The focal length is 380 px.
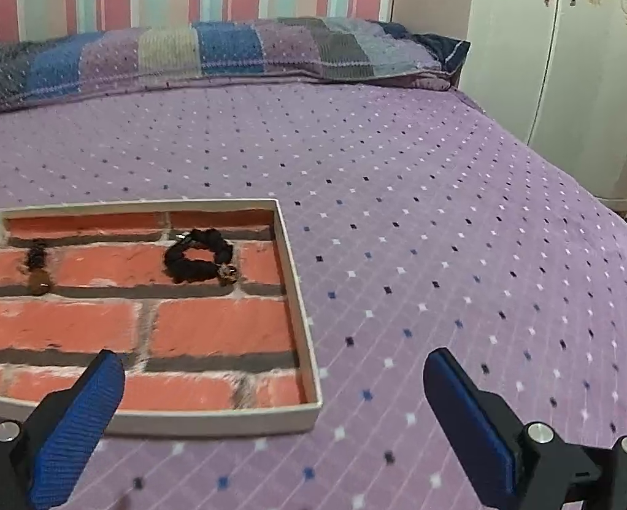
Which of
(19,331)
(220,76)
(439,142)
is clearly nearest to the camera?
(19,331)

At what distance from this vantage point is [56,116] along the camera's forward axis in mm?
687

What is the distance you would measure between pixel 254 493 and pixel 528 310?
0.305 m

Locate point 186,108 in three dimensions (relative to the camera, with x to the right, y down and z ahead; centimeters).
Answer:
(-26.3, -31.1, 73.0)

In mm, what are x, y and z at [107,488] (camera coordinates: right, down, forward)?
(-121, 145, 174)

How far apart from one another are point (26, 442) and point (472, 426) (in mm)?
103

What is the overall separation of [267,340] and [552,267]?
1.173 ft

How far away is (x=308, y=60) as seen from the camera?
3.110 feet

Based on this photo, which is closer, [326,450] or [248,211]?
[326,450]

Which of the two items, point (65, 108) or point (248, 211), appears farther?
point (65, 108)

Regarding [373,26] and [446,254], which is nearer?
[446,254]

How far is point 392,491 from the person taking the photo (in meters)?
0.200

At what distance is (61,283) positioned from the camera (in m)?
0.300

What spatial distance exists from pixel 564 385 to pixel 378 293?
0.198 m

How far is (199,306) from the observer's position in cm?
30.9

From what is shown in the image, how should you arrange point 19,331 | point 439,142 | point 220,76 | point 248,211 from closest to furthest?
point 19,331 < point 248,211 < point 439,142 < point 220,76

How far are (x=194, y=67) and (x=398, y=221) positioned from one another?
72.4 cm

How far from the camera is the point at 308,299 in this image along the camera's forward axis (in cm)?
33.0

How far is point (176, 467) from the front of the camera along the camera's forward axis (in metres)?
0.197

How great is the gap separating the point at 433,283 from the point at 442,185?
222mm

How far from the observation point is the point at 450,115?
87.7 cm

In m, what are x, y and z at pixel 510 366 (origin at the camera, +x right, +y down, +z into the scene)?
(0.172, 0.094, 0.285)

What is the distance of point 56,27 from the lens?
1.109 m
